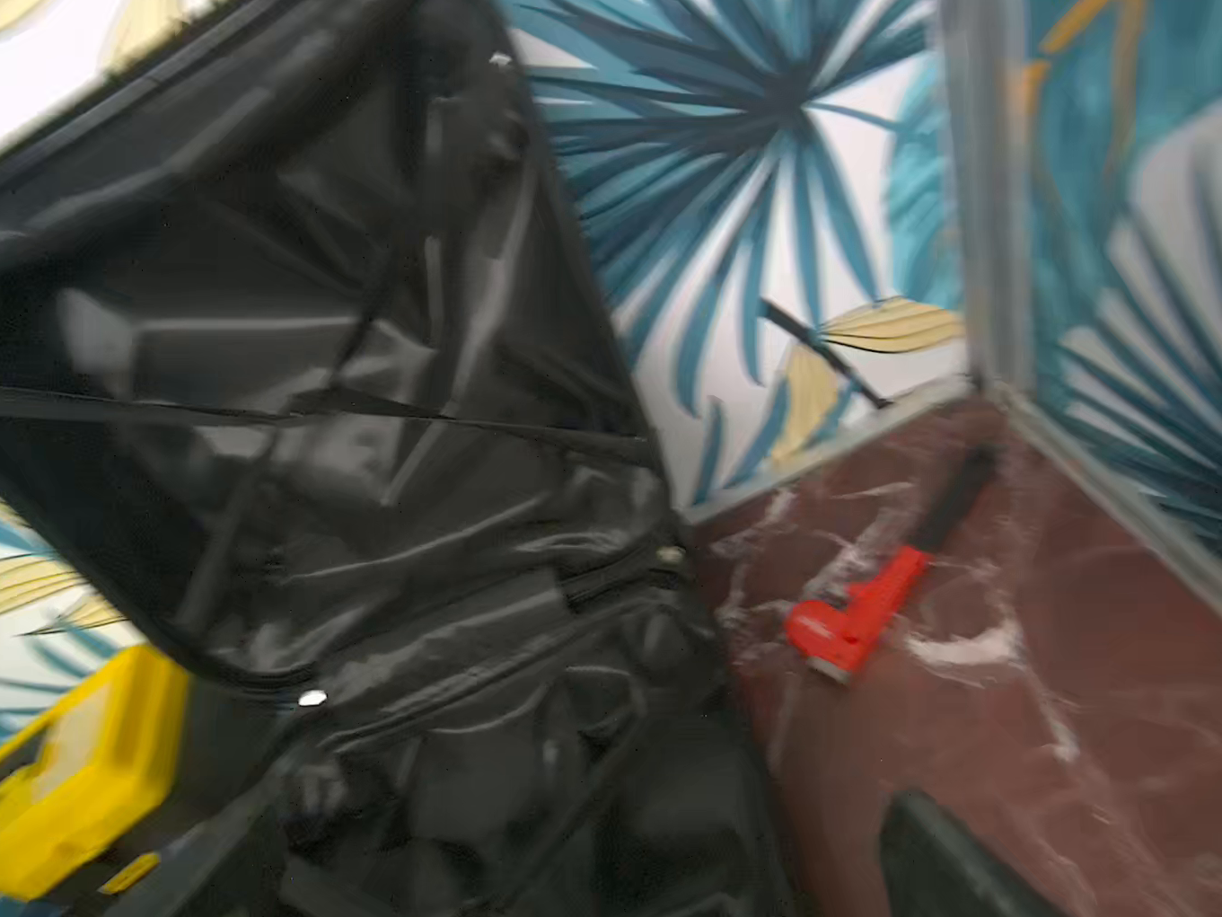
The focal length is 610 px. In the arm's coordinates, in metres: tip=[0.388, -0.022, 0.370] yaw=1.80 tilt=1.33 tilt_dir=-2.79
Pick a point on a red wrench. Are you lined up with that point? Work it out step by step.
Red wrench: at (859, 616)
Where the gripper would land, going straight down: below the image
Error right in the image ≈ 0.059 m
Error up in the image ≈ 0.231 m
Image right, in the arm's axes = (cos(yaw), sin(yaw)) = (cos(1.80), sin(1.80)) = (-0.227, 0.974)
Image up, in the arm's axes = (-sin(yaw), cos(yaw)) = (-0.974, -0.227)
Move = error right × image right + error up × image up = 0.059 × (-0.227, 0.974) + 0.231 × (-0.974, -0.227) = (-0.238, 0.005) m
New position = tip + move = (0.388, -0.022) + (-0.238, 0.005) = (0.150, -0.017) m
Length of the move = √((-0.238)² + 0.005²) = 0.238 m
Lined up (within 0.02 m)? 0.238 ≥ 0.02, so no
